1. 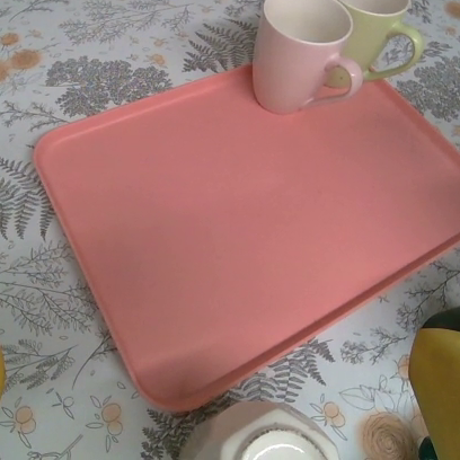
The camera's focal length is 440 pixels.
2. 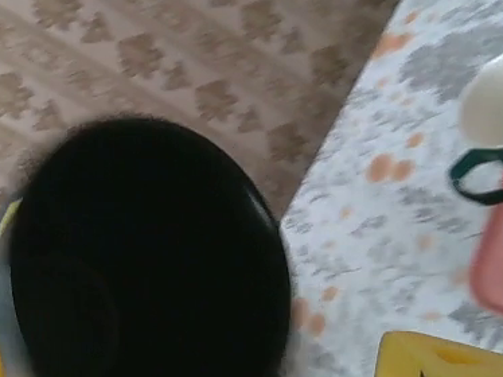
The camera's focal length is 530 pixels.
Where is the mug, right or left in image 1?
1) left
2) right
2) right
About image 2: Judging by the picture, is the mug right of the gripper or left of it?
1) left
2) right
1) left
